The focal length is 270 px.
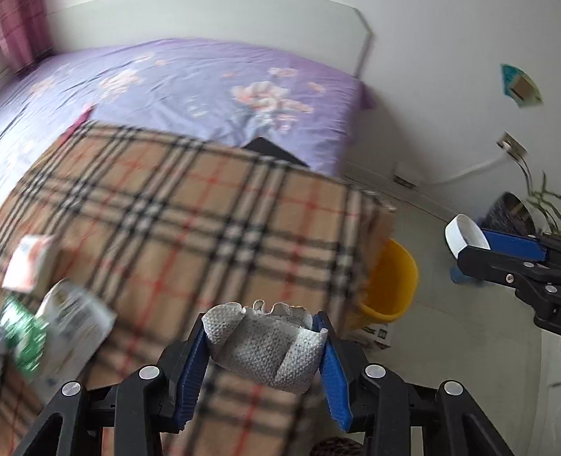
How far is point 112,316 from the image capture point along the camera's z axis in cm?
14.5

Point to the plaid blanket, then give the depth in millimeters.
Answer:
(176, 208), 207 millimeters

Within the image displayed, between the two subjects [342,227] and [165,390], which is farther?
[342,227]

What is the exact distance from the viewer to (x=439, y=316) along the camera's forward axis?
0.98m

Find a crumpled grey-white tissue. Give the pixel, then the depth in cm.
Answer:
[265,346], 10.0 cm

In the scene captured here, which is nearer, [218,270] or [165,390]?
[165,390]

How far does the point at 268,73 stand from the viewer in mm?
821

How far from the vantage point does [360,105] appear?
0.88m

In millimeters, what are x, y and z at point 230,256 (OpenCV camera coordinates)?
(-35, 20, 189)

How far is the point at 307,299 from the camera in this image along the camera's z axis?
17.7 cm

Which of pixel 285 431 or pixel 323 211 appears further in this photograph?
pixel 323 211

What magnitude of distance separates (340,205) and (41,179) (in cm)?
32.4

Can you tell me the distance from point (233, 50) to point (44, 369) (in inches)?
43.40

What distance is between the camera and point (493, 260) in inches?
4.68

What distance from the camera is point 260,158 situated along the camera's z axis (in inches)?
9.63

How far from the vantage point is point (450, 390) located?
0.06 m

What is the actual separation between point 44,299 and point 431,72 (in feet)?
3.79

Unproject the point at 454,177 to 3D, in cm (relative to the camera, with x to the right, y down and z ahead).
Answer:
(81.8, -25.2, 107.9)

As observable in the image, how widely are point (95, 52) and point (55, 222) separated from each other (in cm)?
142.6

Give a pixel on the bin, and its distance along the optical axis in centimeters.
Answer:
[391, 284], 72.4 centimeters

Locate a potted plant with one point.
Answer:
(530,208)
